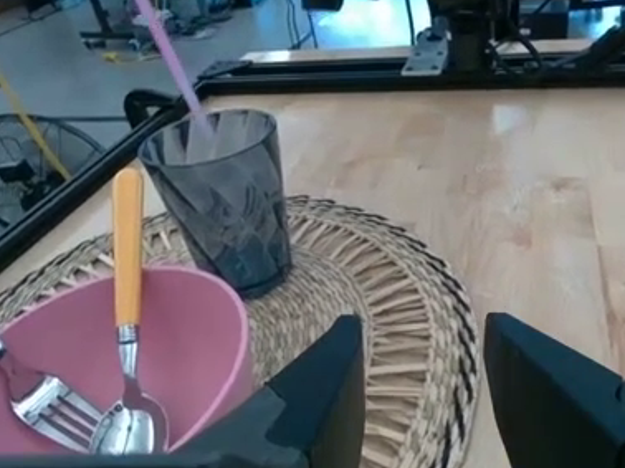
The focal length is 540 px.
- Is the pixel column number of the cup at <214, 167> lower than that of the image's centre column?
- yes
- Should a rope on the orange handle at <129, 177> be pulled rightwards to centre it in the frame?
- yes
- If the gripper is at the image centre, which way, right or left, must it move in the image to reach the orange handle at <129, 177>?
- left
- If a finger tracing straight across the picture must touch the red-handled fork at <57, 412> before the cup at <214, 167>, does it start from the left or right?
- left
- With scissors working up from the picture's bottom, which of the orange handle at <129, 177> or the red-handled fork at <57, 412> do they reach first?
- the red-handled fork
